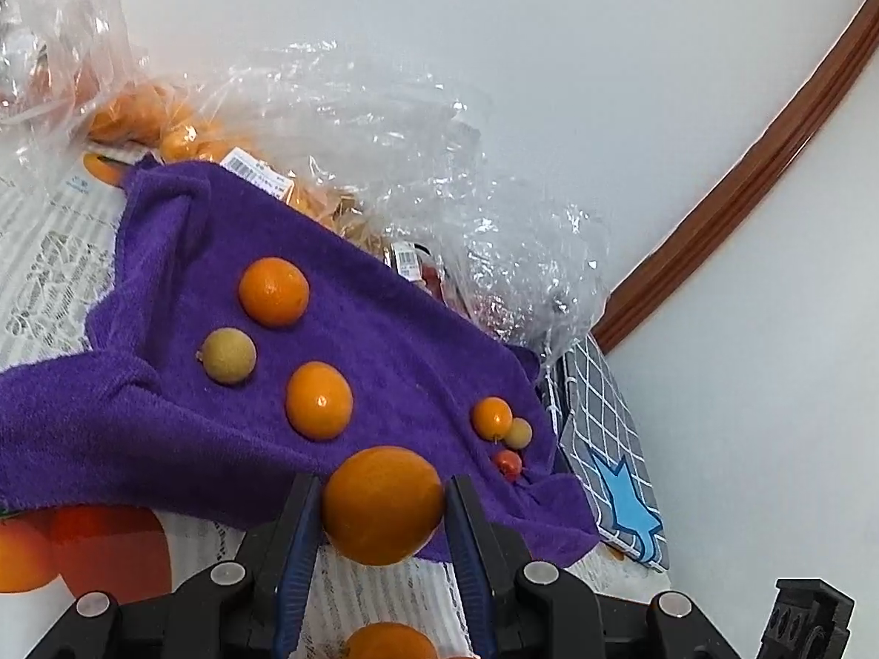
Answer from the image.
Operator: Guess how far the orange seen at x=383, y=499 is from the lens. Answer in inches. Number only.
Robot: 4.3
Operator: In this picture, how far from the camera is the blue star seen at x=634, y=517, in inches? Number only.
Robot: 17.3
Operator: Distance of the yellow fruit seen at x=227, y=356 from the lens, in inches? Number only.
Robot: 7.4
Operator: Camera distance of the purple towel seen at x=128, y=419, in inches? Number only.
Robot: 4.7
Operator: How wide is the yellow fruit seen at x=227, y=356, for grasping purposes, in inches? Number only.
Robot: 1.0
